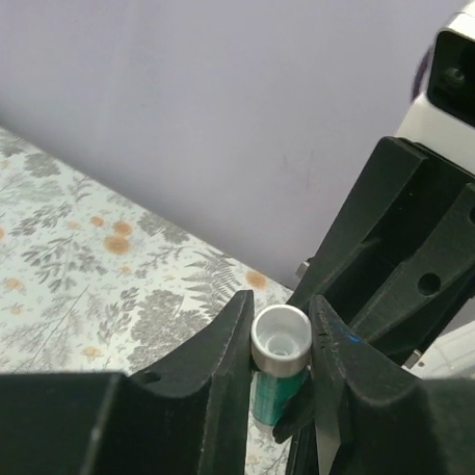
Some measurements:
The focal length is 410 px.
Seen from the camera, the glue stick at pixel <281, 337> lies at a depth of 0.129 meters.
